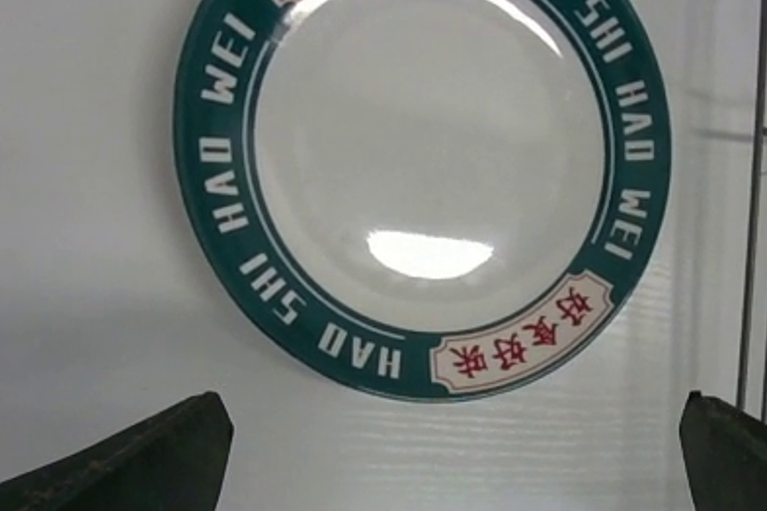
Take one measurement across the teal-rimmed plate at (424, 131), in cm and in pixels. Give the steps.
Real span ≈ 17.9 cm
Edge pixels: (174, 136), (668, 136)
Span in the image = 668 - 174 = 494 px
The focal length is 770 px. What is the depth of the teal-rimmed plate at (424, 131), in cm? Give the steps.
Distance from the camera = focal length · real span / span in the image = 770 · 17.9 / 494 = 27.9 cm
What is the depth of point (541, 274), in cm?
29.4
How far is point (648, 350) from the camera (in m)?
0.32
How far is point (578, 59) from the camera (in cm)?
29.2
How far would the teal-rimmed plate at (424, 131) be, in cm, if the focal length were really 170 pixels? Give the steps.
Distance from the camera = focal length · real span / span in the image = 170 · 17.9 / 494 = 6.2 cm
